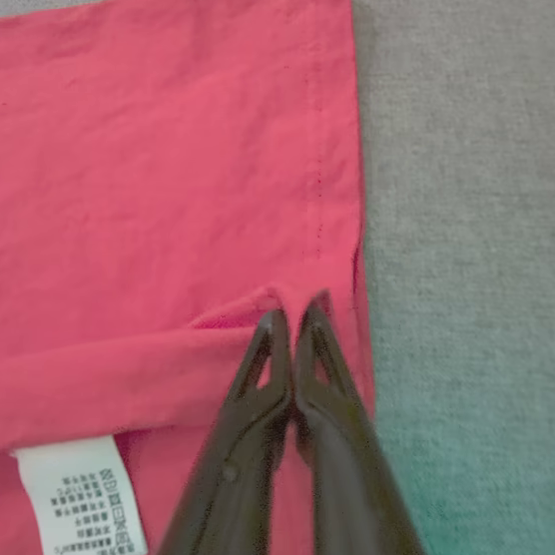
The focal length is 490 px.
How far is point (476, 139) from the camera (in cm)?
16.0
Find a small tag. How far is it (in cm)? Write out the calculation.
Position in the image: (72, 473)
Endpoints: (35, 516), (132, 488)
Span in the image = sqrt((132 - 35)^2 + (516 - 488)^2) = 101 px
Actual span ≈ 2.6 cm
Depth = focal length * actual span / span in the image = 490 * 2.6 / 101 = 12.6 cm
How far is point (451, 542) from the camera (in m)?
0.120
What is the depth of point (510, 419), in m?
0.127
